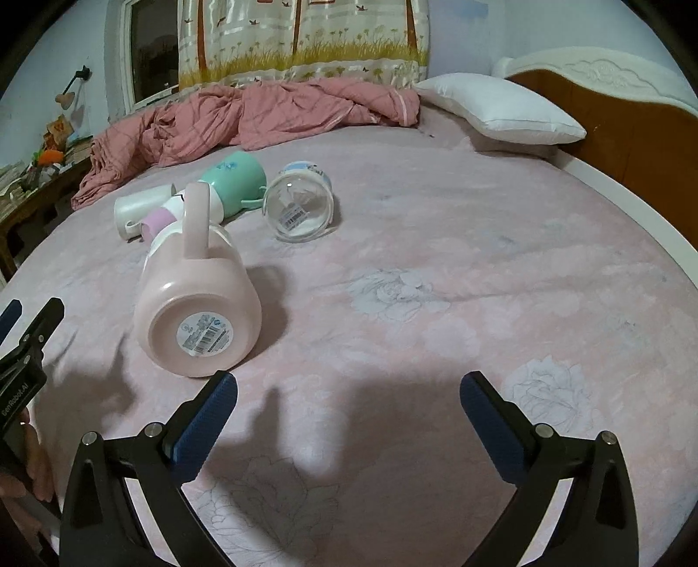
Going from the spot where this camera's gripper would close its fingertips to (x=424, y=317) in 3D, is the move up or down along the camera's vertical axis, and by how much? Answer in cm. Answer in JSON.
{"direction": "up", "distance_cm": 2.0}

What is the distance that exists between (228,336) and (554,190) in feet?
2.190

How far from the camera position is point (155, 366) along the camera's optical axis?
6.44 inches

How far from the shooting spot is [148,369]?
0.528ft

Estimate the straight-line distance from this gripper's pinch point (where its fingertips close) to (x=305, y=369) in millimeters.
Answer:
45

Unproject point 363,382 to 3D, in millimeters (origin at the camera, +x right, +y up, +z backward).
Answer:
(8, -52, -154)

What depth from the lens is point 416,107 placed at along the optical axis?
861 millimetres

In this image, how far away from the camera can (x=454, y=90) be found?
62.6 cm

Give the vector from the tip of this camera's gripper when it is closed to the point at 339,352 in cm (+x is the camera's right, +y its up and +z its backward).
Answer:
(-0.7, 0.0, -4.4)

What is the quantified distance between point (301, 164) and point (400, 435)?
307 mm

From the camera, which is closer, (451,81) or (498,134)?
(498,134)

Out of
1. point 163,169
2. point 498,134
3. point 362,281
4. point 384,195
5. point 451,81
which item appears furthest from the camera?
point 163,169

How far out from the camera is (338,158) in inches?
21.86

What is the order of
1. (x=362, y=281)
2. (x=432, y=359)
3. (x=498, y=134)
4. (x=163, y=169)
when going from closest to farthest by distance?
(x=432, y=359)
(x=362, y=281)
(x=498, y=134)
(x=163, y=169)

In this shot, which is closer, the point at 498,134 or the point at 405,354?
the point at 405,354

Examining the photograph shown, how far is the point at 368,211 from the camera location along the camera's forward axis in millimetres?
343

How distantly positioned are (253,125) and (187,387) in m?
0.988

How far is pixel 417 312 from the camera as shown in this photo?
0.645 ft

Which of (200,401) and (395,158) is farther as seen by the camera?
(395,158)

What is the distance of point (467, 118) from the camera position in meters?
0.619

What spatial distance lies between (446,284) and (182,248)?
20.4 centimetres

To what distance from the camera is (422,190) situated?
0.400 metres

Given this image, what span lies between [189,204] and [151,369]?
134mm

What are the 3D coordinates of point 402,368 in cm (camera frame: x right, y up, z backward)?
(3.3, -4.5, -16.1)

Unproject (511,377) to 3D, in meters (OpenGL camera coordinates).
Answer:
(0.109, -0.055, -0.150)

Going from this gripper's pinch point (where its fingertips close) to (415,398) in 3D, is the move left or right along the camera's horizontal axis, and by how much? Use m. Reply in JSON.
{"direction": "right", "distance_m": 0.037}

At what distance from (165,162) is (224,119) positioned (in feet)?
0.926
